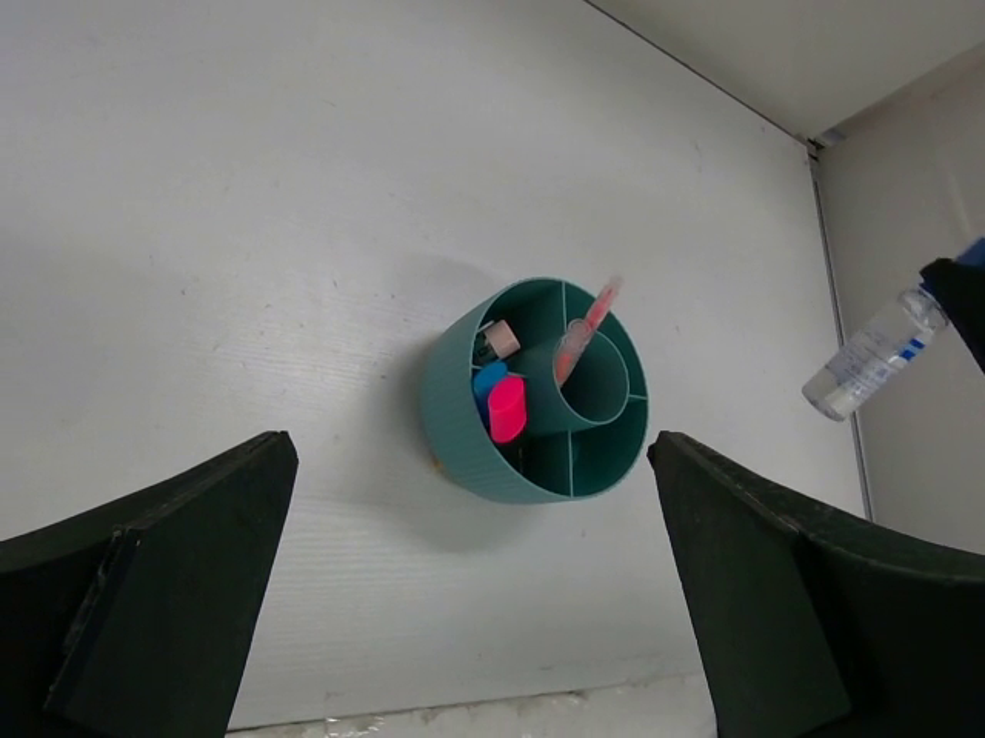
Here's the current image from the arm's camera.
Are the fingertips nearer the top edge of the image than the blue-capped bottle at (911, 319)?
no
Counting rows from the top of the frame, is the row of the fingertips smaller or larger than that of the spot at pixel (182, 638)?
smaller
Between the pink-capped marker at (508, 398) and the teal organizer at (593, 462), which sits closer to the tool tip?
pink-capped marker
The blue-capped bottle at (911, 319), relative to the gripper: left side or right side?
right
